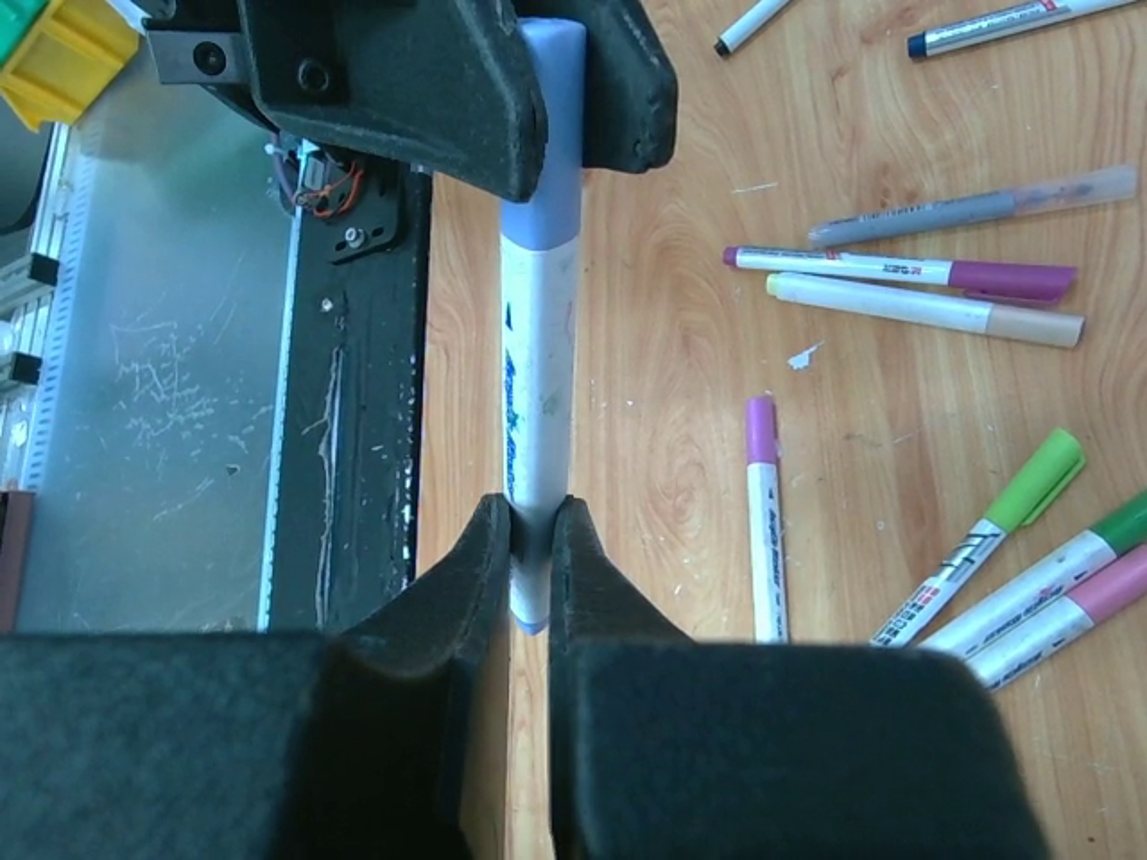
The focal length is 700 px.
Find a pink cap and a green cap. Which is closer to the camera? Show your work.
Pink cap: pixel (758, 411), depth ≈ 31.3 cm
Green cap: pixel (1058, 461), depth ≈ 25.1 cm
Comparison: 25.1 < 31.3
Answer: green cap
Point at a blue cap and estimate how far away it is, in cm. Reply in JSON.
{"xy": [543, 223], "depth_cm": 10.5}
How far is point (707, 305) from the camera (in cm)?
34.6
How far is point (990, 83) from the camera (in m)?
0.300
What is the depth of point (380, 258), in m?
0.475
